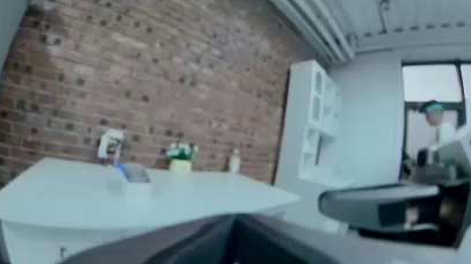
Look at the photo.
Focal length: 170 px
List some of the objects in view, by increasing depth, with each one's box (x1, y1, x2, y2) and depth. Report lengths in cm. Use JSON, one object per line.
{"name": "white tabletop device", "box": [97, 129, 124, 163], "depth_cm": 73.7}
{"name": "potted plant", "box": [167, 142, 200, 173], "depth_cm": 97.6}
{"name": "white bottle", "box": [229, 148, 241, 174], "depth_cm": 126.0}
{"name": "white shelf", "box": [278, 61, 341, 182], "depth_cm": 168.2}

